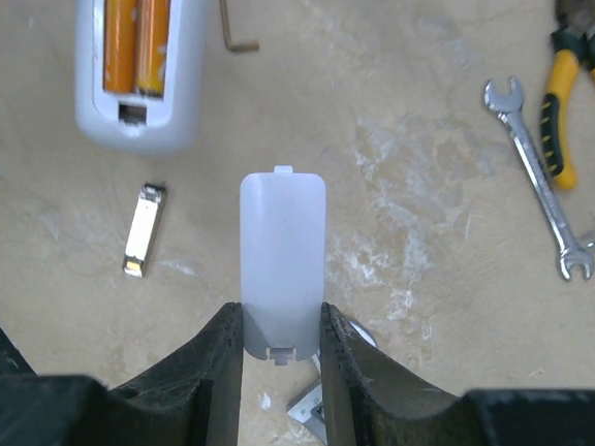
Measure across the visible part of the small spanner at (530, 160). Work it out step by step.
Actual span ≈ 11.5 cm
Edges: (502, 94), (574, 265)
Span in pixels = √((574 - 502)² + (265 - 94)²) = 186 px
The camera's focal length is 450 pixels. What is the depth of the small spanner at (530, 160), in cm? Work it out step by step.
Depth = focal length × actual span / span in pixels = 450 × 11.5 / 186 = 27.8 cm
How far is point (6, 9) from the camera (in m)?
0.301
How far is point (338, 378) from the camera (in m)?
0.090
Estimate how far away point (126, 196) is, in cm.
29.3
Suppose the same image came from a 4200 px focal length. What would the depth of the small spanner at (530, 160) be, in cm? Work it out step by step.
Depth = focal length × actual span / span in pixels = 4200 × 11.5 / 186 = 259.7 cm
